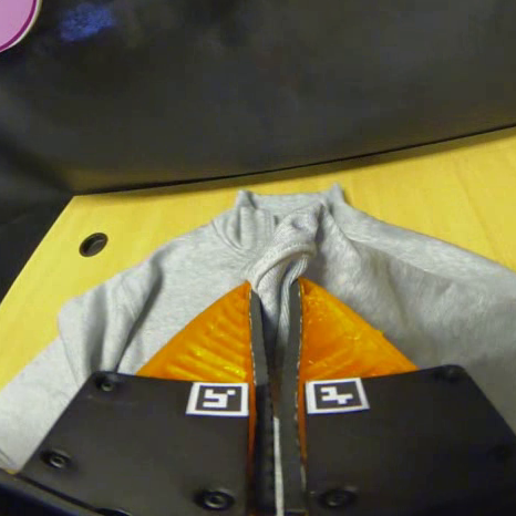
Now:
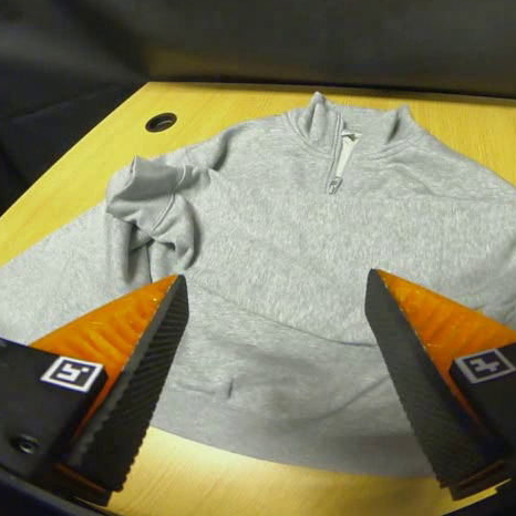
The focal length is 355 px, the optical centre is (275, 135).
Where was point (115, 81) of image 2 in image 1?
[41, 201]
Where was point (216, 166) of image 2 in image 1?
[154, 291]
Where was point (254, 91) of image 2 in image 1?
[177, 190]
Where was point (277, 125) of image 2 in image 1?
[205, 239]
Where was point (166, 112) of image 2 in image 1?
[96, 232]
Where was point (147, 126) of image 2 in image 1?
[81, 250]
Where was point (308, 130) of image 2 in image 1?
[238, 238]
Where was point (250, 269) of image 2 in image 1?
hidden
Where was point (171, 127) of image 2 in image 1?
[104, 249]
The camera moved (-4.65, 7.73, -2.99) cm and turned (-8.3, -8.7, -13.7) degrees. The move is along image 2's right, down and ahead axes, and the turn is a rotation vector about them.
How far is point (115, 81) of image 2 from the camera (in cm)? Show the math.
Same point in image 1: (41, 201)
Lens distortion: too large to triangulate
Depth by eye ≈ 64.9 cm
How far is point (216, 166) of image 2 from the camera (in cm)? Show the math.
Same point in image 1: (154, 291)
Lens distortion: too large to triangulate
Depth by eye ≈ 45.3 cm
